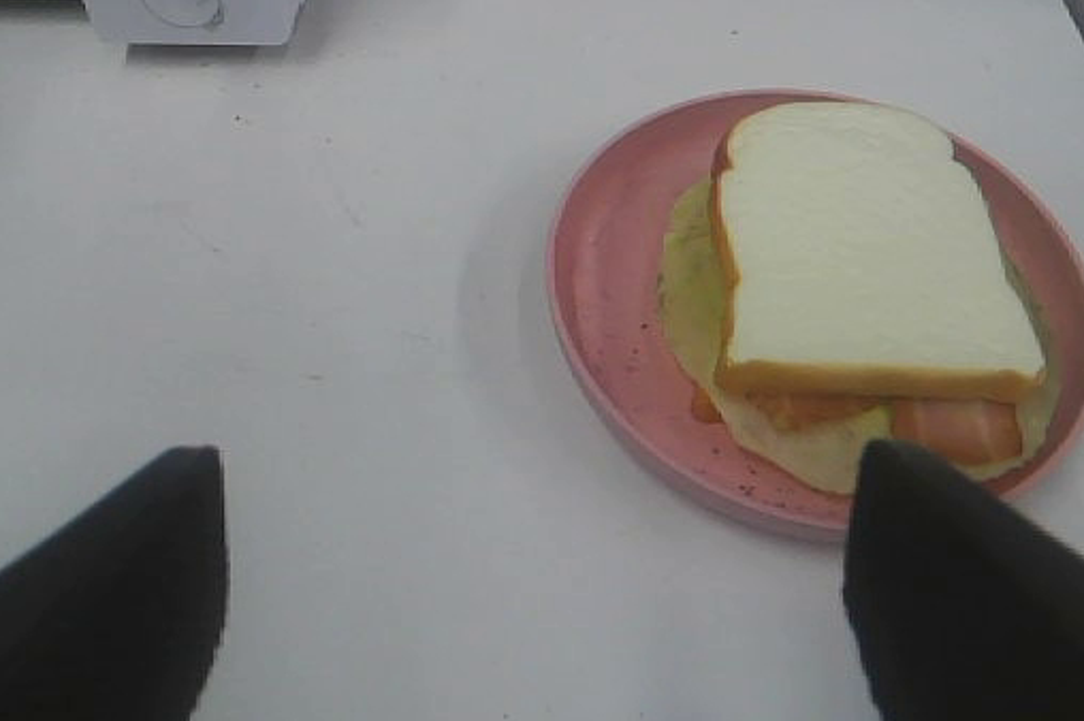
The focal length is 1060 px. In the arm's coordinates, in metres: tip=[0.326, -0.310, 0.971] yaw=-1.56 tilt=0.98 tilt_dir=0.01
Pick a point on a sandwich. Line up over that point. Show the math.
Sandwich: pixel (875, 254)
Where the gripper would land: below the picture
Gap right in the picture ≈ 0.130 m
Gap up in the picture ≈ 0.178 m
Picture right, in the arm's axes = (cos(yaw), sin(yaw)) = (cos(-1.56), sin(-1.56)) = (0.011, -1.000)
Picture up, in the arm's axes = (-sin(yaw), cos(yaw)) = (1.000, 0.011)
Move = gap right × picture right + gap up × picture up = 0.130 × (0.011, -1.000) + 0.178 × (1.000, 0.011) = (0.179, -0.128) m
Goal = tip + move = (0.326, -0.310) + (0.179, -0.128) = (0.505, -0.438) m
Distance to move = √(0.179² + (-0.128)²) = 0.220 m
Lined up before moving (within 0.02 m)? 0.220 ≥ 0.02, so no
